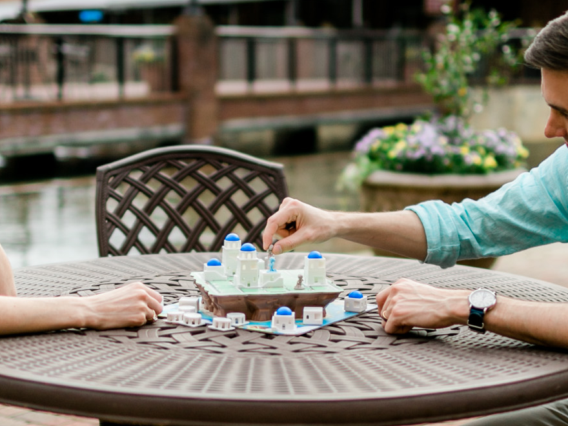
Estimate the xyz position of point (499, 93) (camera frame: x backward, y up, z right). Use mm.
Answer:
(-19443, 2255, 4088)

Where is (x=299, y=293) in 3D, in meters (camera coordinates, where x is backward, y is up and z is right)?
(-2.10, -0.17, 0.03)

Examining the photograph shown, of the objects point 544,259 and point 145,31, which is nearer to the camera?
point 544,259

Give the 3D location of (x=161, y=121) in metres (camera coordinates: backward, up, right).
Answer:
(-16.77, 1.51, -2.03)

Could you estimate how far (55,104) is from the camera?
15.0 m

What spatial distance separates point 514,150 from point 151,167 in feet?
15.3

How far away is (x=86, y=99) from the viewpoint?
15545mm

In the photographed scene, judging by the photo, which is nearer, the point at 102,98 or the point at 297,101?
the point at 102,98

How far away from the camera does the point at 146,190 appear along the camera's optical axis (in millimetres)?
3367

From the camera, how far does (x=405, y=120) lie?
2098 centimetres

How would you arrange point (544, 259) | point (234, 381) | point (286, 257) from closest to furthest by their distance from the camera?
point (234, 381) → point (286, 257) → point (544, 259)

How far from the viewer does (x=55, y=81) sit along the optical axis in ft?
49.9

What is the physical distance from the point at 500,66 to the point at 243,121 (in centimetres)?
480

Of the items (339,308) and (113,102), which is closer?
(339,308)

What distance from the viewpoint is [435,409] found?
1.60 metres

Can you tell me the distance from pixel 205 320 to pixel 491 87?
17733 millimetres

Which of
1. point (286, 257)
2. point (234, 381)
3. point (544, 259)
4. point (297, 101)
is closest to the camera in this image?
point (234, 381)

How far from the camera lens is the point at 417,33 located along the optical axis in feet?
71.6

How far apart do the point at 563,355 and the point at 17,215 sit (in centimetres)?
942

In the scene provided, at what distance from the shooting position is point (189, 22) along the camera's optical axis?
55.6ft

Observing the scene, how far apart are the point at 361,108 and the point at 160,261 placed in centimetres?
1754

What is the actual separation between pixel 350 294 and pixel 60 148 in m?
14.8

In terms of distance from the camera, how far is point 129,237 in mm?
3334
